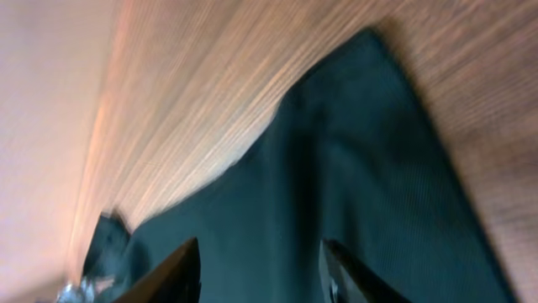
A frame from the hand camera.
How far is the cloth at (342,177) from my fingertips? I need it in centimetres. around 5 cm
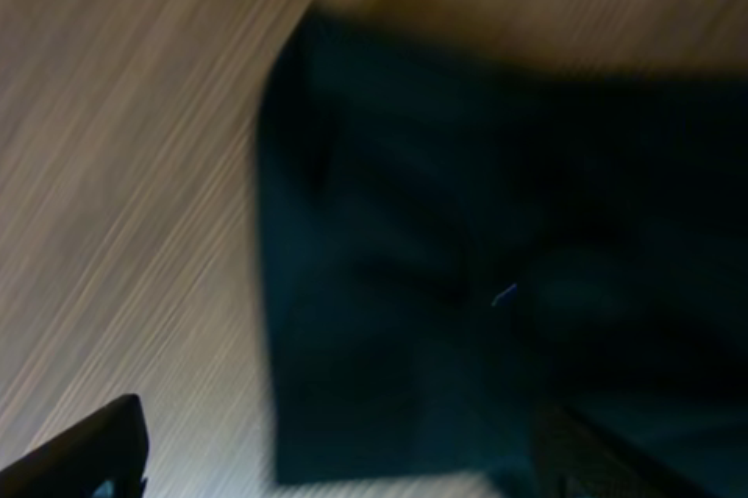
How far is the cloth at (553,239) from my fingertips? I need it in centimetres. around 12 cm
